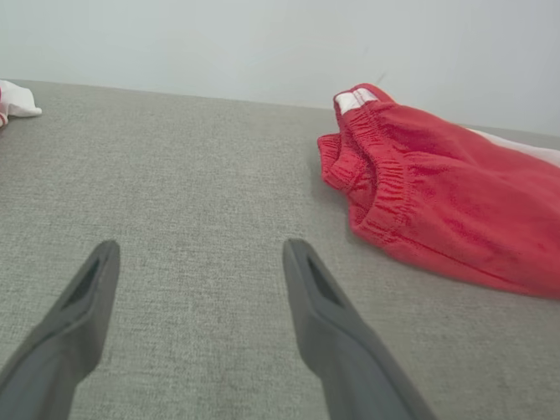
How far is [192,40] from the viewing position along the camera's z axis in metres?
0.561

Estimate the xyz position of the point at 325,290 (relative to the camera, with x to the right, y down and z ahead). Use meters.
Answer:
(0.010, 0.018, 0.093)

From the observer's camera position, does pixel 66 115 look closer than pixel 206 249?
No

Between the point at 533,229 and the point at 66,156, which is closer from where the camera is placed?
the point at 533,229

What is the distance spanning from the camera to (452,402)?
0.183 m

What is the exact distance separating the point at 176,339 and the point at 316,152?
0.207m

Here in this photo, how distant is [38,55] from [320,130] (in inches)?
16.90

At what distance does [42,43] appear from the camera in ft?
1.721

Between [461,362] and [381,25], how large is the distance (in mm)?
512

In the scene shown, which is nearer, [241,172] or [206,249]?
[206,249]

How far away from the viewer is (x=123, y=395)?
0.150m

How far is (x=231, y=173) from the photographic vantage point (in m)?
0.286

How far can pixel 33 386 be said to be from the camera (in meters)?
0.059

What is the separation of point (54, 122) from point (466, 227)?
304mm

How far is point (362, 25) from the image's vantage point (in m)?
0.592

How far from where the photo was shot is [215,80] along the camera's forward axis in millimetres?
594

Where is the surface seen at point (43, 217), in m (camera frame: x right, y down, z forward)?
(-0.136, 0.004, 0.213)

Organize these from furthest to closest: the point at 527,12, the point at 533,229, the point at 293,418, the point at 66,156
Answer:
the point at 527,12 > the point at 66,156 > the point at 533,229 > the point at 293,418

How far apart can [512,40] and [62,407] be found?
0.727m

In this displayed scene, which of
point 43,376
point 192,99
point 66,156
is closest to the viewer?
point 43,376

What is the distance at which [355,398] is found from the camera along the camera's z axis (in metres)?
0.070

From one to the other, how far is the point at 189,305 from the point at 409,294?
0.383 ft

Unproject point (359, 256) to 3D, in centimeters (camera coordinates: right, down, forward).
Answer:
(4.5, 2.7, 24.2)
